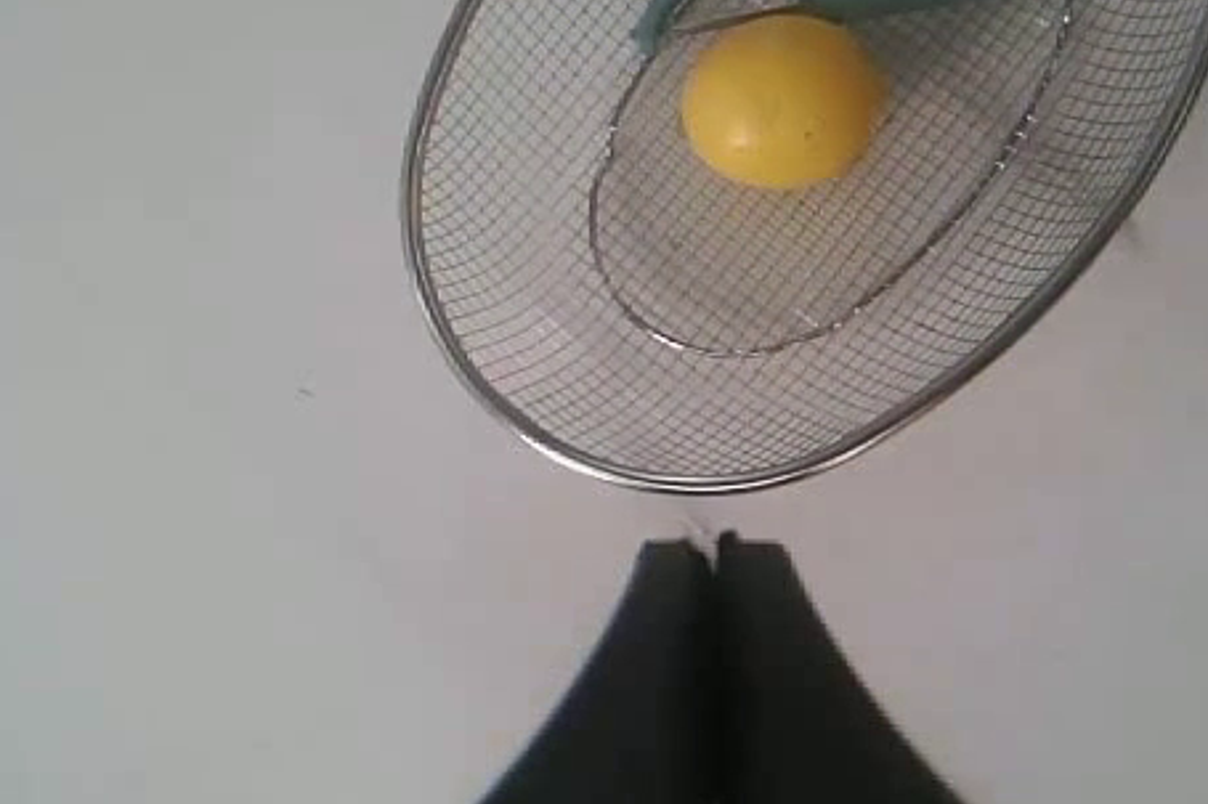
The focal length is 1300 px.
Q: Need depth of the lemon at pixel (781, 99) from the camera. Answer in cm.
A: 40.3 centimeters
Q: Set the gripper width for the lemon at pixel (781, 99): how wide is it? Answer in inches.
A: 2.5 inches
